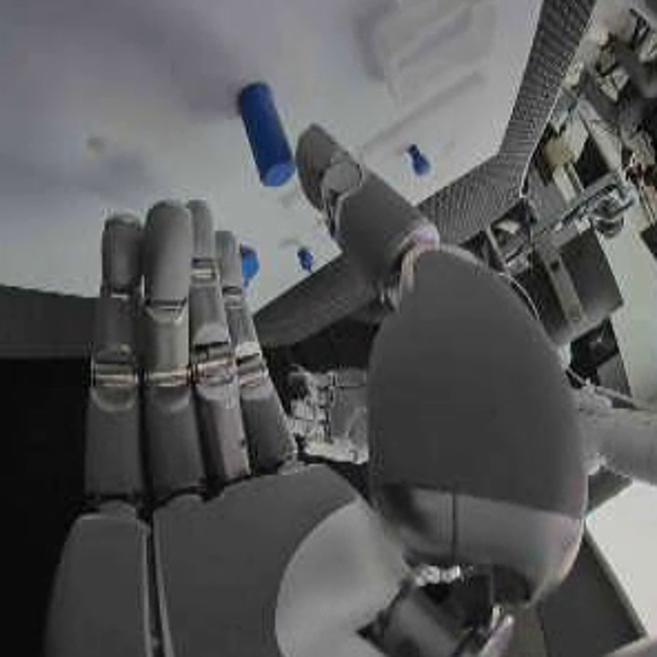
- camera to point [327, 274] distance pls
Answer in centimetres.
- Around 42.7 centimeters
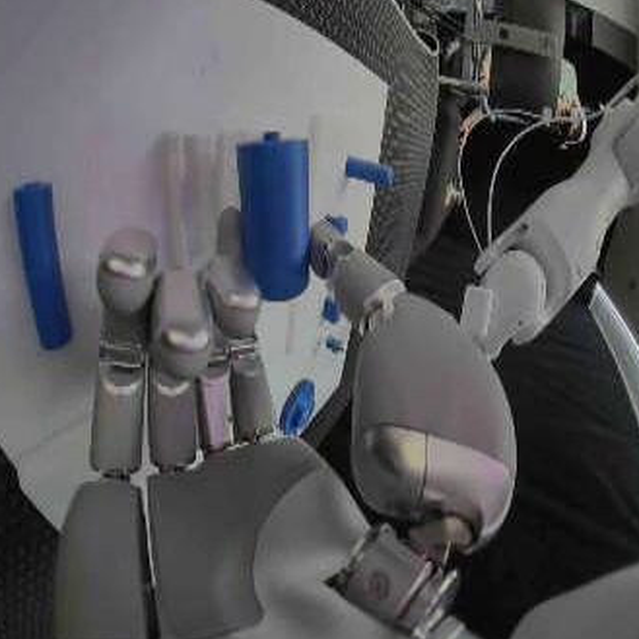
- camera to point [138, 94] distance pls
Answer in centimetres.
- Around 7.1 centimeters
